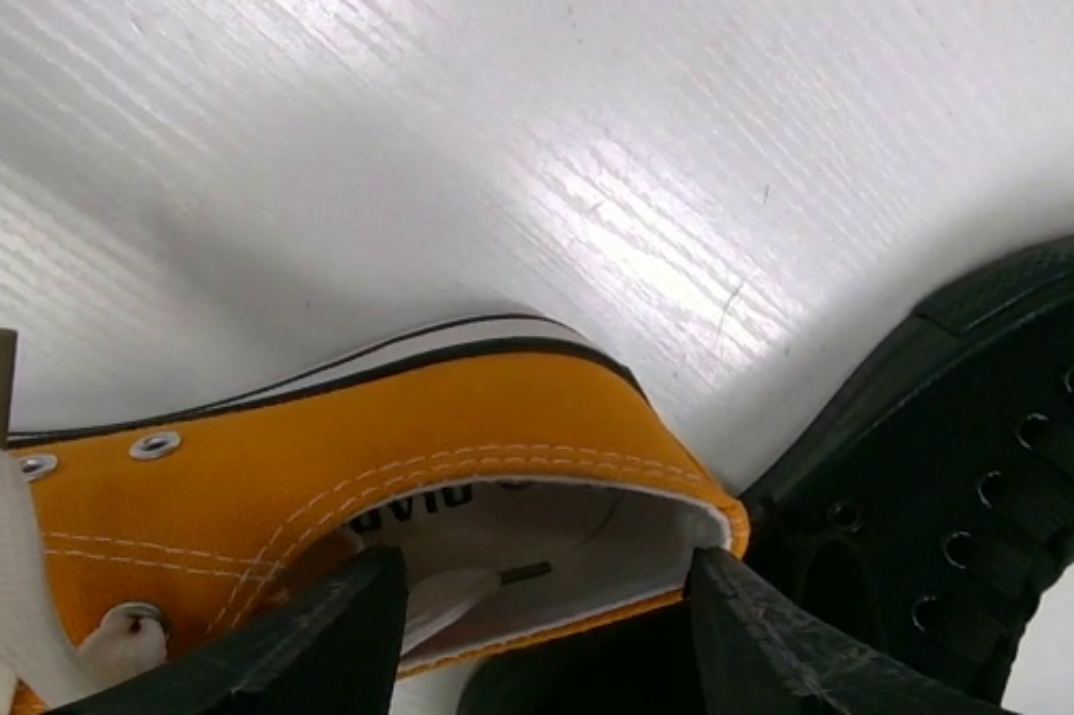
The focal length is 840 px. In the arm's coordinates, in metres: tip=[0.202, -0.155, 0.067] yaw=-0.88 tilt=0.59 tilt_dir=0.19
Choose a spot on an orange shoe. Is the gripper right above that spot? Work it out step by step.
Orange shoe: pixel (490, 447)
Where the gripper would land: (502, 496)
Error right in the picture ~ -0.009 m
Error up in the picture ~ 0.023 m
Picture right, in the arm's axes = (cos(yaw), sin(yaw)) = (cos(-0.88), sin(-0.88)) = (0.637, -0.771)
Picture up, in the arm's axes = (-sin(yaw), cos(yaw)) = (0.771, 0.637)
Move = error right * picture right + error up * picture up = -0.009 * (0.637, -0.771) + 0.023 * (0.771, 0.637) = (0.012, 0.022) m
New position = tip + move = (0.202, -0.155) + (0.012, 0.022) = (0.214, -0.133) m
Distance to move = sqrt(0.012**2 + 0.022**2) = 0.025 m
Lined up (within 0.02 m)? 0.025 >= 0.02, so no
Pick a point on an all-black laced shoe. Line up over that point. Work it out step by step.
All-black laced shoe: pixel (1055, 388)
Where the gripper would land: (502, 496)
Error right in the picture ~ 0.126 m
Error up in the picture ~ 0.018 m
Picture right, in the arm's axes = (cos(yaw), sin(yaw)) = (cos(-0.88), sin(-0.88)) = (0.637, -0.771)
Picture up, in the arm's axes = (-sin(yaw), cos(yaw)) = (0.771, 0.637)
Move = error right * picture right + error up * picture up = 0.126 * (0.637, -0.771) + 0.018 * (0.771, 0.637) = (0.094, -0.086) m
New position = tip + move = (0.202, -0.155) + (0.094, -0.086) = (0.296, -0.241) m
Distance to move = sqrt(0.094**2 + (-0.086)**2) = 0.127 m
Already lined up (within 0.02 m)? 0.127 >= 0.02, so no
